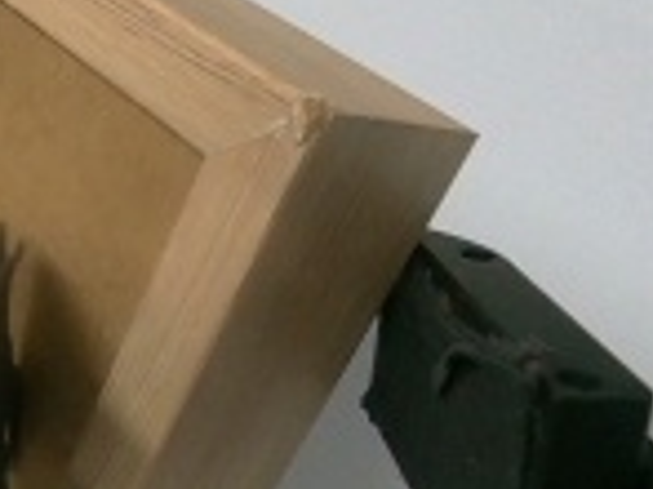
**From this vantage point, how far off is the spot at pixel (x=521, y=482), in centimetres? Digits only.**
7.7

**Identify whichever of the spot at pixel (x=486, y=55) and the spot at pixel (x=637, y=415) lies farther from the camera.**
spot at pixel (x=486, y=55)

**Any idea how far the spot at pixel (x=175, y=420) is from the spot at pixel (x=637, y=415), in centimetres? Digits only.**
3.4

**Is the spot at pixel (x=513, y=157) set back farther from the camera than the spot at pixel (x=175, y=420)?**
Yes

**Tell me the distance from the viewpoint to the spot at pixel (x=51, y=188). (in centimetres) Digits only.**
9.2

**What depth does the camera see the spot at pixel (x=548, y=228) at, in centimetres? Digits only.**
19.7

